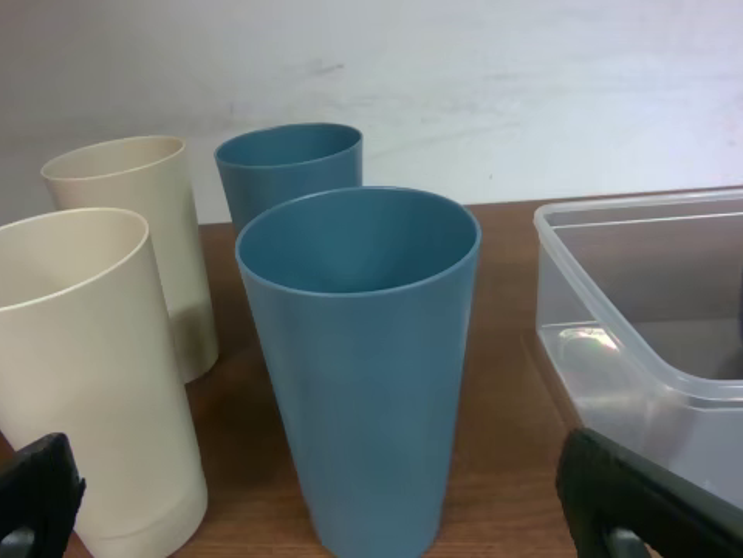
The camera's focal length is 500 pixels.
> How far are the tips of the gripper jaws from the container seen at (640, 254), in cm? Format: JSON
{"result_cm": 34.7}
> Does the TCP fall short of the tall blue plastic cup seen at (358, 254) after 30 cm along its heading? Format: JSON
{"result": false}
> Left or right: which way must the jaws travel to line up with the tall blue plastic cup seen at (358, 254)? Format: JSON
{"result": "right"}
